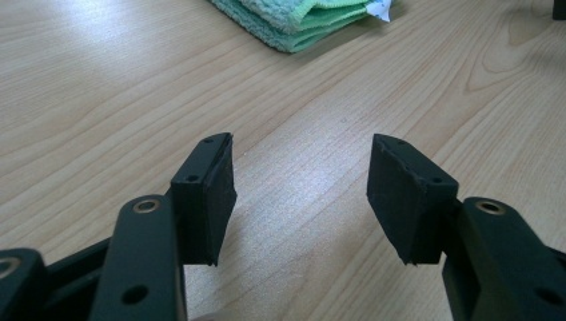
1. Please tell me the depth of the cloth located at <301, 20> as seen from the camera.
About 16.0 centimetres
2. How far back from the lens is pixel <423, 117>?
About 16.0 centimetres
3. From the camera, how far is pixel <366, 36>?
About 19.9 centimetres
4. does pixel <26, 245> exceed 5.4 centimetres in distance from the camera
Yes
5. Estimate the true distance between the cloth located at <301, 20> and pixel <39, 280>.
About 15.5 centimetres
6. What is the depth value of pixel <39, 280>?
About 5.4 centimetres
